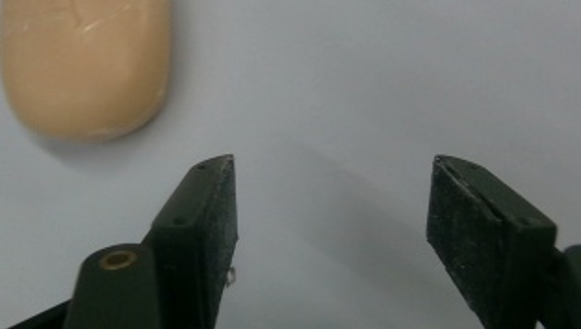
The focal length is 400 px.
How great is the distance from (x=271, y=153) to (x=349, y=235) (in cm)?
3.8

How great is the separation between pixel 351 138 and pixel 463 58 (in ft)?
0.166

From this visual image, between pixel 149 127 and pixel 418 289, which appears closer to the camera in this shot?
pixel 418 289

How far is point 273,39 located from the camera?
0.152 m

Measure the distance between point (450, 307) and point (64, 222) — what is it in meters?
0.129

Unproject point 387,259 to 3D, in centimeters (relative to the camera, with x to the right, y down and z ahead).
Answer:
(3.1, 3.0, 12.6)

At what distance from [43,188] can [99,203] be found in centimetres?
2.2

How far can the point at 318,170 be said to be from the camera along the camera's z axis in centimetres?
13.6

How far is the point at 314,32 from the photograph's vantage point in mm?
152

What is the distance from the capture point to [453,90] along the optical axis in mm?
140

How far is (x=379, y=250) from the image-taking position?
12.7 cm

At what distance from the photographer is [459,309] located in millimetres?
120

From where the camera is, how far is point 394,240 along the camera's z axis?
128 mm

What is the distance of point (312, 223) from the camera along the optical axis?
0.131 m

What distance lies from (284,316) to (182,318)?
0.058m

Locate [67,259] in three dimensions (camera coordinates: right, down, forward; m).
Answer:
(-0.074, 0.032, 0.135)

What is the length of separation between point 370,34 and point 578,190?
8.8cm

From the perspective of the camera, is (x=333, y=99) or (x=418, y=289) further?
(x=333, y=99)

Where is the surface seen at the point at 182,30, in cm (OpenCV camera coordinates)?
(-4.2, -5.2, 15.7)

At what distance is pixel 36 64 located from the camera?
12.8 cm
